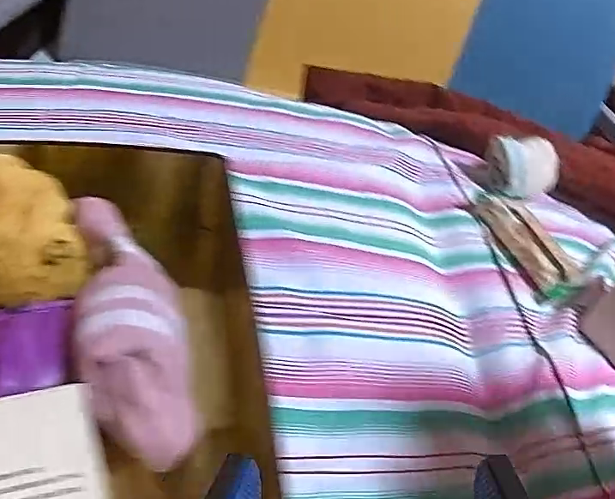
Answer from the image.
The straight-line distance between the gold tray at (250, 327) and the white box at (22, 486) is 10 centimetres.
The range from the camera to the gold tray at (250, 327) is 20 centimetres.
When the white box at (22, 486) and the spot at (474, 369) are compared by camera distance, the farther is the spot at (474, 369).
The camera sees the spot at (39, 41) at a depth of 92 centimetres.
Measured in 3D, the distance from the spot at (474, 369) to the spot at (39, 41) is 103 centimetres.
The z-distance from the camera to the spot at (381, 245) is 34 centimetres.
With the spot at (309, 423) set to zero depth, the spot at (469, 37) sits at 72 centimetres.
